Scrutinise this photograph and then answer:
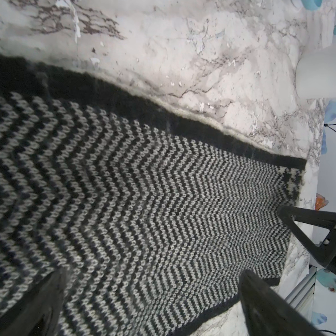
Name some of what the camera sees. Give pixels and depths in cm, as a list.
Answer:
- knit (109, 180): 13.6 cm

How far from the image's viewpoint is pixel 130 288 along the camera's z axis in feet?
0.513

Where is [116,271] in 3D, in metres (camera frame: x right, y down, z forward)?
(-0.042, 0.078, 0.146)

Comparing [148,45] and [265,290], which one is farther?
[148,45]

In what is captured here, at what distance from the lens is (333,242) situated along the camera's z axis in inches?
9.77

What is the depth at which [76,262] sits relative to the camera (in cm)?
12.4

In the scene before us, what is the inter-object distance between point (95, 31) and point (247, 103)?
0.209m

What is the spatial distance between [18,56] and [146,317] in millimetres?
211

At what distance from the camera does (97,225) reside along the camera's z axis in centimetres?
13.3

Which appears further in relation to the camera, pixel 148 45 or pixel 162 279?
pixel 162 279

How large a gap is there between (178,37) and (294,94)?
11.61 inches

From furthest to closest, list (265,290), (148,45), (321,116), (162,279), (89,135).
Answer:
1. (321,116)
2. (162,279)
3. (148,45)
4. (89,135)
5. (265,290)

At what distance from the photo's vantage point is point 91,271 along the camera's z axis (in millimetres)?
132

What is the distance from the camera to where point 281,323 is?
0.218 ft

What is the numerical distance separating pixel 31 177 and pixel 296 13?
0.457 meters

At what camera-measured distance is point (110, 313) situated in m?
0.145

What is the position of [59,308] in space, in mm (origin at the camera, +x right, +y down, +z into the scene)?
(-55, 66, 88)

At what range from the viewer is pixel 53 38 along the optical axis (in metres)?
0.109
